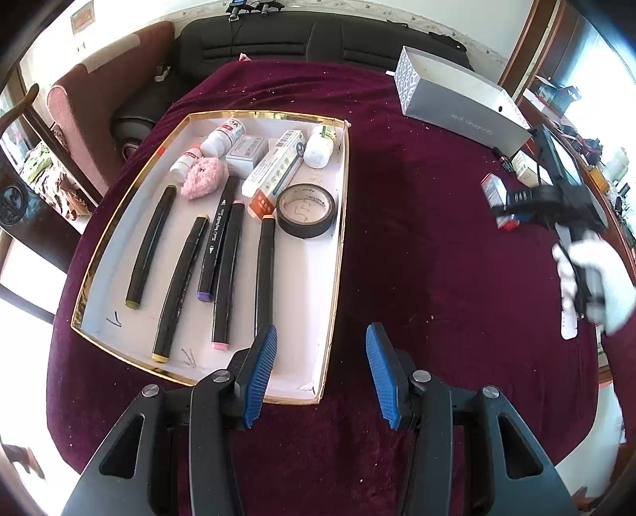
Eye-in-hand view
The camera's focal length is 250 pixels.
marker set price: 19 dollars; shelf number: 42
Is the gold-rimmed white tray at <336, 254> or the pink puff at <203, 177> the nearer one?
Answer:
the gold-rimmed white tray
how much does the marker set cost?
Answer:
19 dollars
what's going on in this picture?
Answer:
a gripper is facing a table with a dark red cloth, where a tray holds markers, small bottles, boxes and a roll of tape, while a gloved hand holds a device on the right.
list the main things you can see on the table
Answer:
tray, markers, bottles, small boxes, tape roll, open grey box
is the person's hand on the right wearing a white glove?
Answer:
yes, it is
